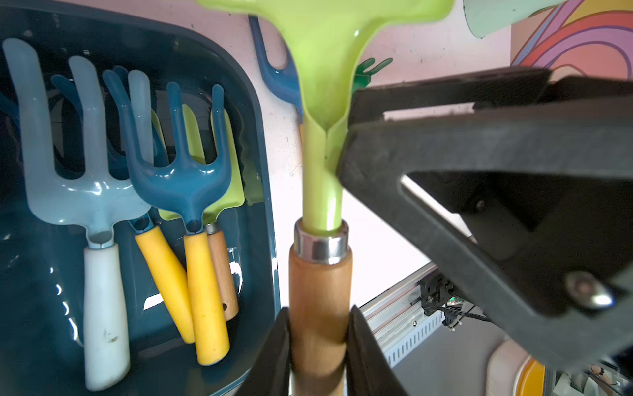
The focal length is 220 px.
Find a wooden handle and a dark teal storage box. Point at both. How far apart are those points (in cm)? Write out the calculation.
Wooden handle: at (319, 282), depth ≈ 7.1 cm
Dark teal storage box: at (64, 30), depth ≈ 12.4 cm
Offset across the image ≈ 18.2 cm
Depth offset = 12.4 - 7.1 = 5.3 cm
Straight-line distance = √(offset across the image² + depth offset²) = √(18.2² + 5.3²) = 19.0 cm
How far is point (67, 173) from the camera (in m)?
0.154
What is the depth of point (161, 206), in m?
0.174
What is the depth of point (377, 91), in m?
0.096
